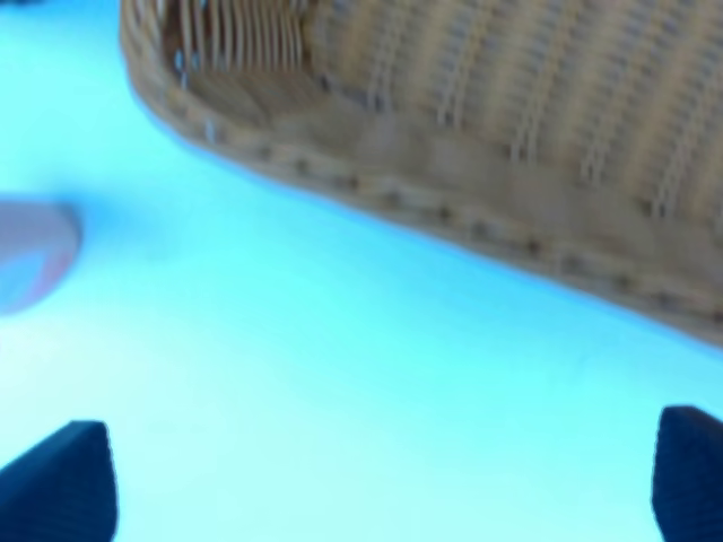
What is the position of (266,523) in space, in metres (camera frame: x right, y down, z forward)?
(-0.034, 0.089, 0.247)

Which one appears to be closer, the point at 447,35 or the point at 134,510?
the point at 447,35

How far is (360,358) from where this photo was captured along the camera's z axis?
242mm

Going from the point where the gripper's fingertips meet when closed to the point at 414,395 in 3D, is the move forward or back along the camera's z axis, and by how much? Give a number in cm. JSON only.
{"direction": "forward", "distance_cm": 12.1}

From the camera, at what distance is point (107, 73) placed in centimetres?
24.4

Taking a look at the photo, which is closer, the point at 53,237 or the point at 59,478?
the point at 59,478

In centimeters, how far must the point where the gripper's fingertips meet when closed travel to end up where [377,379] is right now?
12.2

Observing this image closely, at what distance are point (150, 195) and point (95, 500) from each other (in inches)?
5.92

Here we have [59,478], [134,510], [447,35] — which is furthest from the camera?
[134,510]

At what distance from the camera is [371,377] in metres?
0.242

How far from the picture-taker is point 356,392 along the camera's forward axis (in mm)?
242

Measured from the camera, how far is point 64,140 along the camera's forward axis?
246 mm

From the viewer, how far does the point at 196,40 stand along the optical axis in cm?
18.2

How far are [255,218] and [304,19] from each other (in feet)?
0.225

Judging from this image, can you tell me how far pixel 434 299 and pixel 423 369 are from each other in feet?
0.082

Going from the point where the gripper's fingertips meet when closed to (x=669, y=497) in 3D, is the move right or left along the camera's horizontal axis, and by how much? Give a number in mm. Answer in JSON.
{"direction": "right", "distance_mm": 47}

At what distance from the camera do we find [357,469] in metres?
0.244

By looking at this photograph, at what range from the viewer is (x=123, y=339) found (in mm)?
248

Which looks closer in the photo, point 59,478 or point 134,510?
point 59,478

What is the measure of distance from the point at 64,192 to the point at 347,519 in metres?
0.155

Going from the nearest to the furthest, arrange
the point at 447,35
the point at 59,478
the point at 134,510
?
the point at 59,478 < the point at 447,35 < the point at 134,510

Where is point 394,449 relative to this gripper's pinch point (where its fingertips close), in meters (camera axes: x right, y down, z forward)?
(0.008, 0.031, 0.123)

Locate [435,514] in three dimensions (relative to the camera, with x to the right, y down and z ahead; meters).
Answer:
(0.027, 0.084, 0.243)

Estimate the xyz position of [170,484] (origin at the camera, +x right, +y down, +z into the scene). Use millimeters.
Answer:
(-69, 76, 249)

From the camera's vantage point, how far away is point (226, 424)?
0.247 meters

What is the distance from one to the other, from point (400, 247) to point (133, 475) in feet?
0.419

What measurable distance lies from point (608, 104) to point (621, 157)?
0.057 feet
